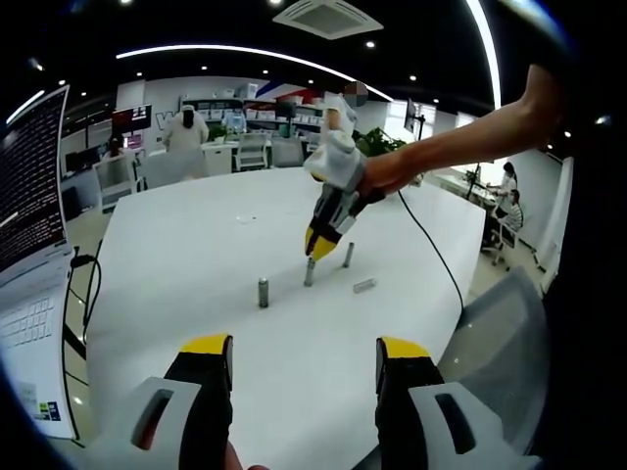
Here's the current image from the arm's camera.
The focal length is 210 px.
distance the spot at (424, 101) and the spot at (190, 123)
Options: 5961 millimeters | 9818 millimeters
5961 millimeters
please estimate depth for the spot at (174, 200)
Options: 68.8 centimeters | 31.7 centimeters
68.8 centimeters
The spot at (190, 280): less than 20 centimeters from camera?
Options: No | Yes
No
